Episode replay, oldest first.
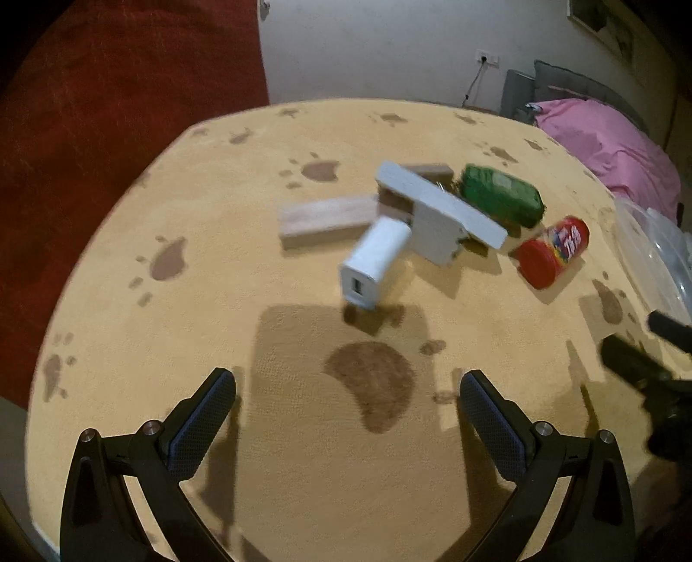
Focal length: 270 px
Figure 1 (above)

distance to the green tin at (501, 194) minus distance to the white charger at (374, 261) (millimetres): 26
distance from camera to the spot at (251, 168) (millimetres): 245
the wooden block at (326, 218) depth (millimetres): 168
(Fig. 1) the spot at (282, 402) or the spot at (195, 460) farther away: spot at (282, 402)
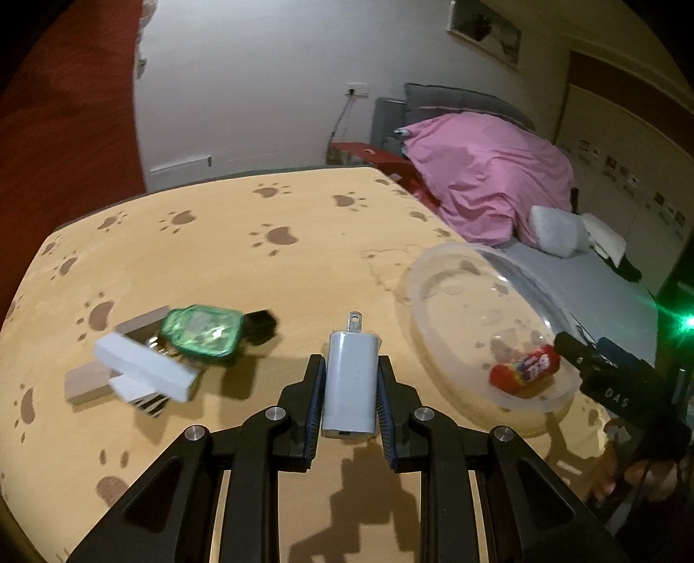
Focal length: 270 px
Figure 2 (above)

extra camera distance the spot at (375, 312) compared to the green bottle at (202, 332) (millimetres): 88
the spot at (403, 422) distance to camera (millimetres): 73
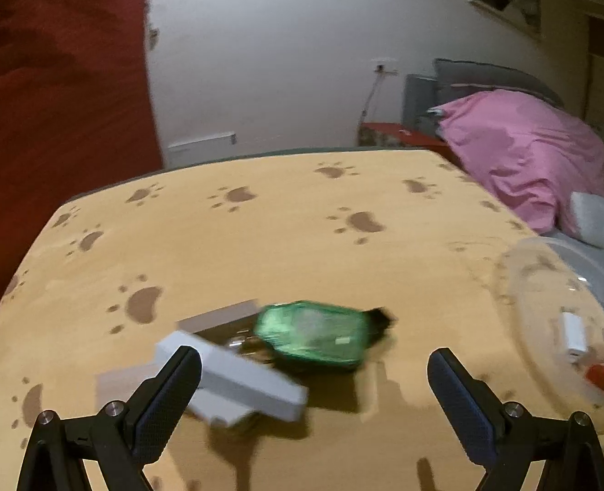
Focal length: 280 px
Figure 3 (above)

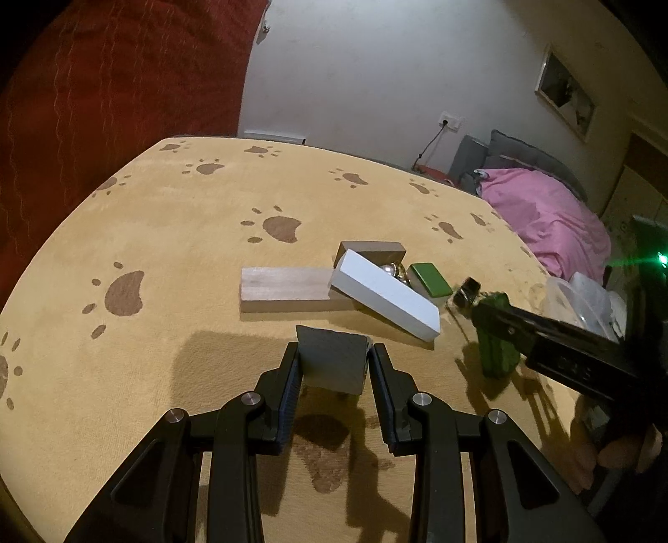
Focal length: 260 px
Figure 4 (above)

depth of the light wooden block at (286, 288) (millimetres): 173
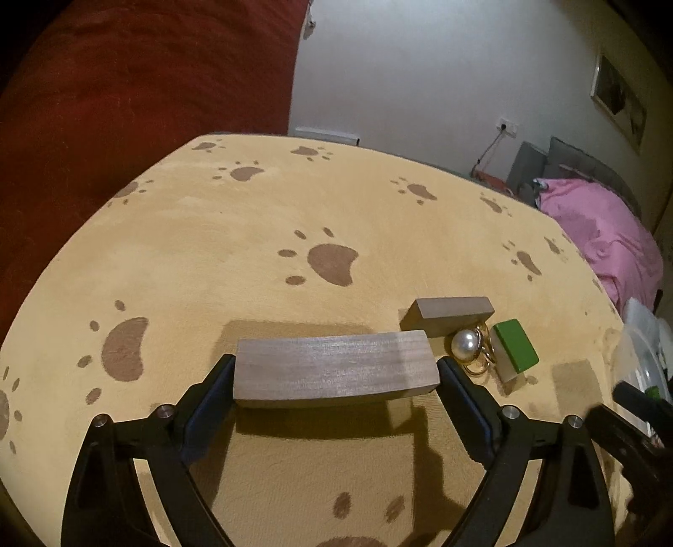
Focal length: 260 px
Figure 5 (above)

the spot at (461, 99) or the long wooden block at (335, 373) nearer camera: long wooden block at (335, 373)
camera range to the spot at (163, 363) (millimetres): 115
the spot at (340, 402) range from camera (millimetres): 101
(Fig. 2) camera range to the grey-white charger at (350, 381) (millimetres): 102
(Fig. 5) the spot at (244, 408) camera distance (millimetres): 111
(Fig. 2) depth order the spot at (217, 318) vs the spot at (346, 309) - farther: spot at (346, 309)
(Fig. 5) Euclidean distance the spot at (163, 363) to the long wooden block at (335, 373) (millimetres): 95
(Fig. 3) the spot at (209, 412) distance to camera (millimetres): 126
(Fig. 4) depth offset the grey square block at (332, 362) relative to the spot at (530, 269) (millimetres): -256
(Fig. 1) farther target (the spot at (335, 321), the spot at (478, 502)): spot at (335, 321)
